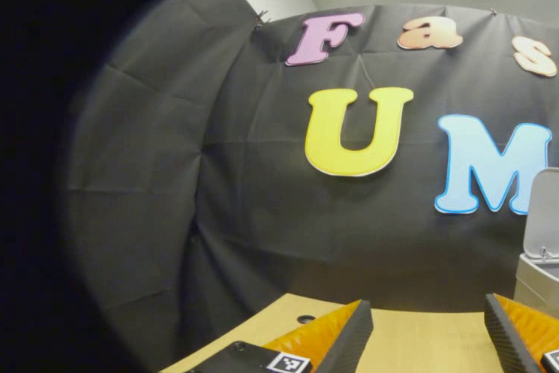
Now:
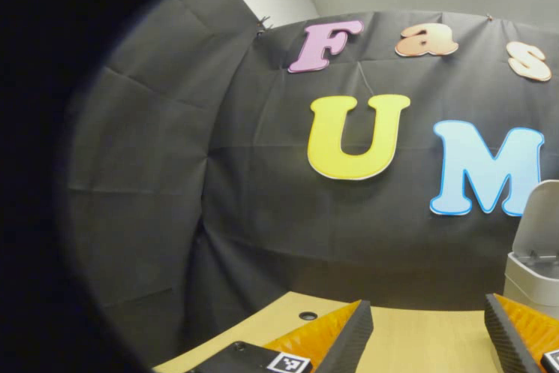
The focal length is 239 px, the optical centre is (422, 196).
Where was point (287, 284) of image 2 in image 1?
[283, 286]
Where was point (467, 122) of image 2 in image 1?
[472, 117]
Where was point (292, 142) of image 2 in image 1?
[289, 138]
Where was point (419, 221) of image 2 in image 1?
[423, 219]
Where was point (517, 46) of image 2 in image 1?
[522, 41]
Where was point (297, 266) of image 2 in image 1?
[294, 267]
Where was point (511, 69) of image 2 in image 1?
[517, 64]
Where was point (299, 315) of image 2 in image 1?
[297, 318]
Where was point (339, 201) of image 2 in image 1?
[338, 199]
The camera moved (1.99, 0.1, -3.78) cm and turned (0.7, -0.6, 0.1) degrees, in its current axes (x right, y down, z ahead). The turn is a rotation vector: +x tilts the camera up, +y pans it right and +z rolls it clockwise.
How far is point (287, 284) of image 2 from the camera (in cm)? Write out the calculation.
In image 1: (283, 286)
Lens distortion: too large to triangulate
Depth by eye ≈ 74.8 cm
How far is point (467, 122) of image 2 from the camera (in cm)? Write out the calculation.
In image 1: (472, 117)
Lens distortion: too large to triangulate
Depth by eye ≈ 80.3 cm
